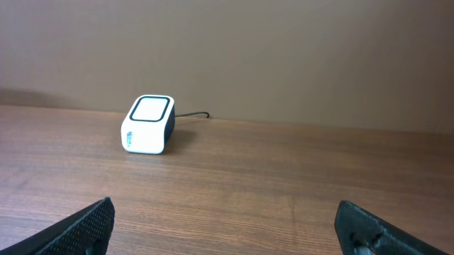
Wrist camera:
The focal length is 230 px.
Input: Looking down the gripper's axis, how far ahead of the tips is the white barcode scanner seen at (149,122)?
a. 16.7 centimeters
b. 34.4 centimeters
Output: b
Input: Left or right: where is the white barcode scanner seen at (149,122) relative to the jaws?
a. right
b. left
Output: b
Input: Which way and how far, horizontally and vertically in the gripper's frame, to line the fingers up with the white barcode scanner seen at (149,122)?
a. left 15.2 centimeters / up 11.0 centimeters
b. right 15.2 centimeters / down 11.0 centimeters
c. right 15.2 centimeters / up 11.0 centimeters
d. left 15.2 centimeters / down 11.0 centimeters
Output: d
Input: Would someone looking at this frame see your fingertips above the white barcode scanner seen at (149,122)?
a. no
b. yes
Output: a
